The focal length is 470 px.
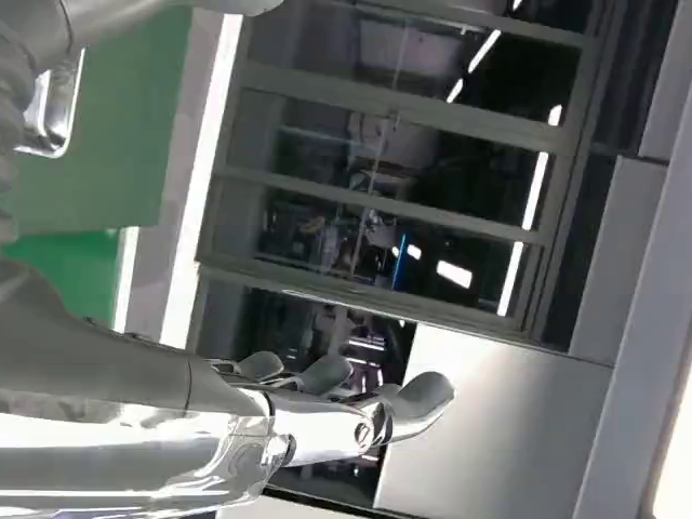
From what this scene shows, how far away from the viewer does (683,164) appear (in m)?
2.599

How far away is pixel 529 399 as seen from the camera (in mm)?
2693

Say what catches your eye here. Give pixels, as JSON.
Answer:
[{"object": "grey-framed glazed partition", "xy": [382, 205]}]

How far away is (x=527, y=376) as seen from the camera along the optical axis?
8.864ft

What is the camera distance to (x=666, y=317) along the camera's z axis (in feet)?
8.520

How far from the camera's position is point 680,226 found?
8.531 ft

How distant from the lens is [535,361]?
2.709 m

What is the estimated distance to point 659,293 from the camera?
260.7 cm
